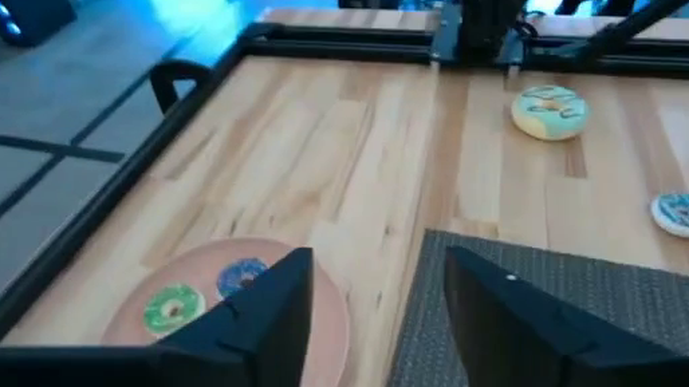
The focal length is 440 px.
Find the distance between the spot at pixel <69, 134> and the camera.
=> About 86.0 inches
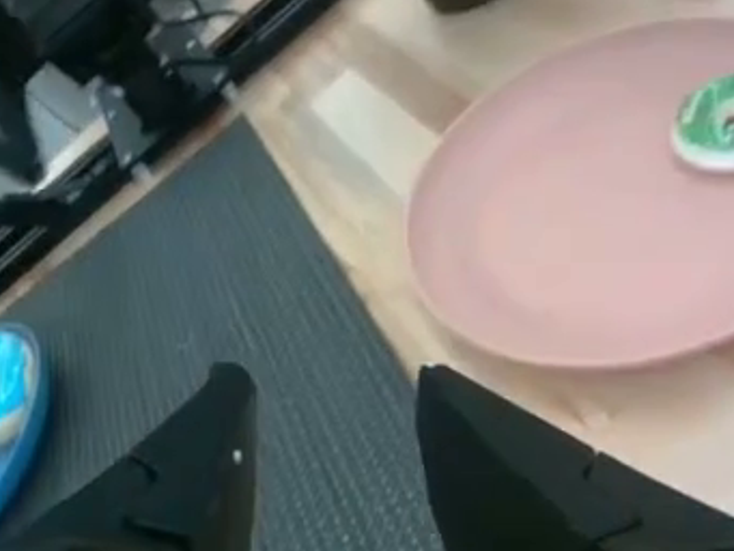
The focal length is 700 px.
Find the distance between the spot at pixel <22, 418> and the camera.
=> About 17.4 inches
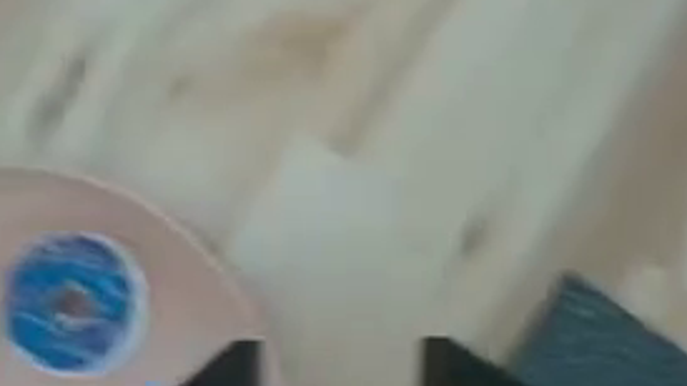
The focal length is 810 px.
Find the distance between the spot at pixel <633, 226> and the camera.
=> About 11.9 inches
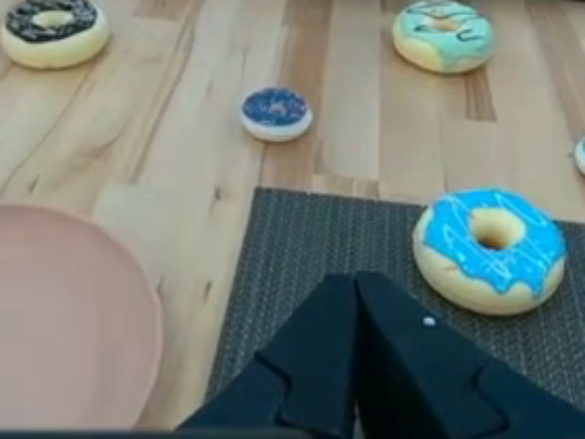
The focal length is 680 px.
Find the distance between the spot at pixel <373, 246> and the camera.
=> About 15.8 inches
